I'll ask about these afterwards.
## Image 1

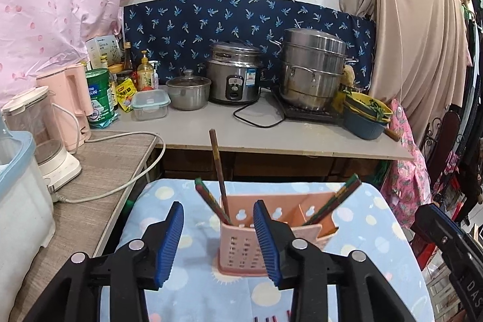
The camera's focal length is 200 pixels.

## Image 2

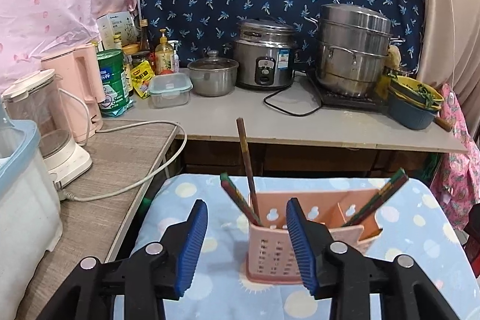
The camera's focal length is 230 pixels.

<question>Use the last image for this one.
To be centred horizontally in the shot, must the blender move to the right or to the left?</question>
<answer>right</answer>
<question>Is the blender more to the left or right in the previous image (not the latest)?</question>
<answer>left</answer>
